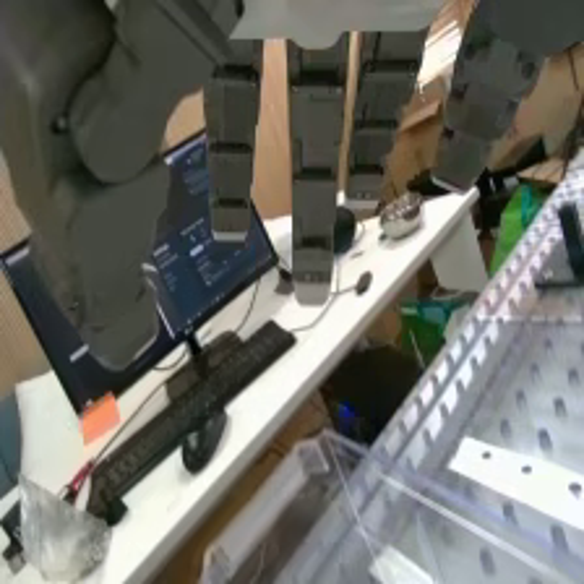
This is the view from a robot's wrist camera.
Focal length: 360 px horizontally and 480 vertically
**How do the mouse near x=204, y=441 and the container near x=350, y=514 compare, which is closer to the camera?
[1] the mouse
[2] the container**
[2] the container

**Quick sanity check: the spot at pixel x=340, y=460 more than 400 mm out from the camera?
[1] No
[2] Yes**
[1] No

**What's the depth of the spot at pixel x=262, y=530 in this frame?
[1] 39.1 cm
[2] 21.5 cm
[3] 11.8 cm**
[2] 21.5 cm

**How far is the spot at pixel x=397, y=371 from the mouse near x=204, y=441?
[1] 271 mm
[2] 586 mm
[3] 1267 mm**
[2] 586 mm

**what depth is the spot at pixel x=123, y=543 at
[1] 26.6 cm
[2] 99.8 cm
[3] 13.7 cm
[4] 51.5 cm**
[4] 51.5 cm

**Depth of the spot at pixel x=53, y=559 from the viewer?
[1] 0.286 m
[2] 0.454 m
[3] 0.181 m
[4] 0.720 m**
[2] 0.454 m

